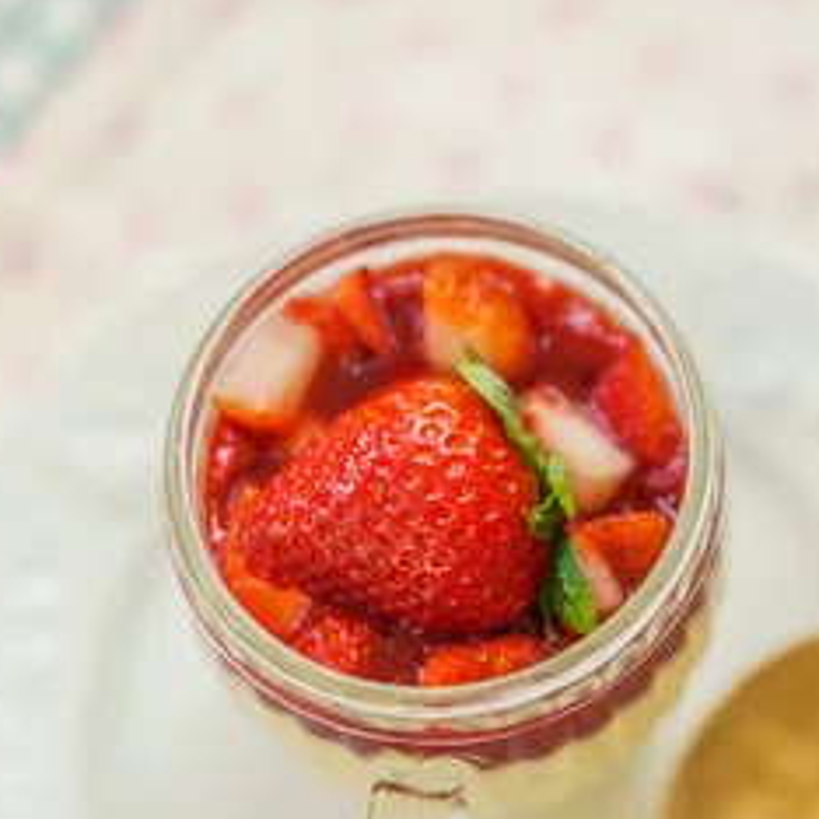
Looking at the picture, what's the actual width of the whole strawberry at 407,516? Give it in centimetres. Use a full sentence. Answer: Measured across, the whole strawberry at 407,516 comes to 3.2 centimeters.
